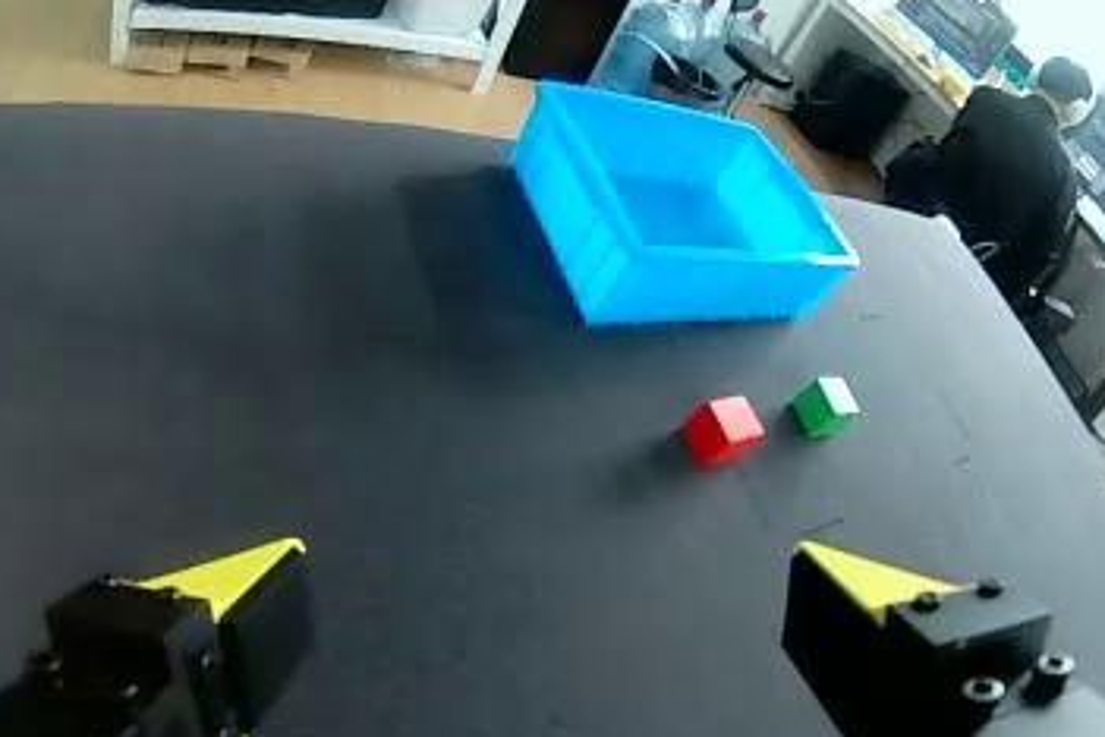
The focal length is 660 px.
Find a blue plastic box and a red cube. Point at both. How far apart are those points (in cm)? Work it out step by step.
Blue plastic box: at (706, 294), depth ≈ 42.7 cm
Red cube: at (722, 433), depth ≈ 35.7 cm
Gap across the image ≈ 7.9 cm
Depth gap = 42.7 - 35.7 = 7.0 cm
Distance = √(gap across the image² + depth gap²) = √(7.9² + 7.0²) = 10.6 cm
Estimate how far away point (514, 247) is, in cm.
42.9
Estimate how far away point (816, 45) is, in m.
2.718
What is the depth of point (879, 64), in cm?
271.5
